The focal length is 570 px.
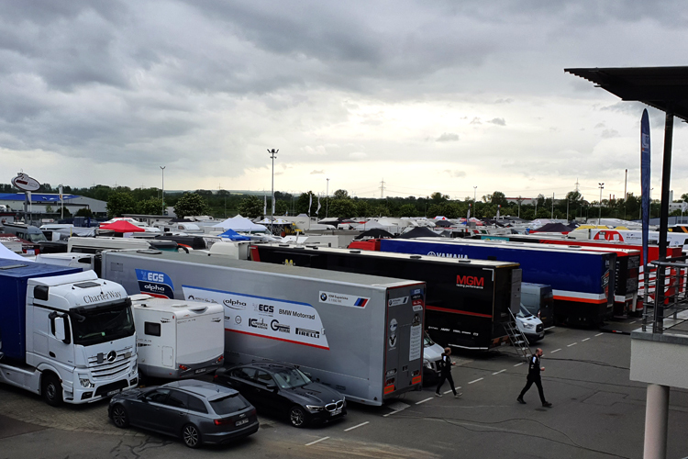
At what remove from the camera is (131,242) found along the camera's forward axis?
25375mm

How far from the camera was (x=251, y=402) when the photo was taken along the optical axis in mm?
13555

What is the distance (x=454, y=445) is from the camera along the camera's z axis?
11.7 meters

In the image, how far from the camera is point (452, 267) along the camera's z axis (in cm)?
1942

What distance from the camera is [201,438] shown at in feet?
36.7

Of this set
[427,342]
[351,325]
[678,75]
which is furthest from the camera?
[427,342]

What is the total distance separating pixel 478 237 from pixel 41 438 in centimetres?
3416

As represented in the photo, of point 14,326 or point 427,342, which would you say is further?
point 427,342

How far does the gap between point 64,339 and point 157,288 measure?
4834mm

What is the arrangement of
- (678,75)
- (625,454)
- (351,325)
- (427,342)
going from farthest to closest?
(427,342), (351,325), (625,454), (678,75)

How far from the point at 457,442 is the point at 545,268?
614 inches

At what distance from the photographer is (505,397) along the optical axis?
15.2 meters

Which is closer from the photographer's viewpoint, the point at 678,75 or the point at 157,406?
the point at 678,75

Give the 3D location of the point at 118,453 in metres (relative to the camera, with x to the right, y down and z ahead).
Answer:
(-4.33, 4.29, 11.02)

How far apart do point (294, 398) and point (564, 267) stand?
16.6m

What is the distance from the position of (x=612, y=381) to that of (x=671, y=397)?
1533mm

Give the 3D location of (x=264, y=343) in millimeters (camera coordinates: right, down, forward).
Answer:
(-2143, 3085, 15500)

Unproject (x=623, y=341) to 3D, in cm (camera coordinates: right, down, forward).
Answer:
(1107, 442, 2273)

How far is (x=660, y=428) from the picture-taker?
829 centimetres

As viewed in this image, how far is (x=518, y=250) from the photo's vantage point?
26.6 m

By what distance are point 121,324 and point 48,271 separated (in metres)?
2.79

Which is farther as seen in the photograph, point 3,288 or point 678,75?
point 3,288

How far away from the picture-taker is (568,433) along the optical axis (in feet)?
41.2
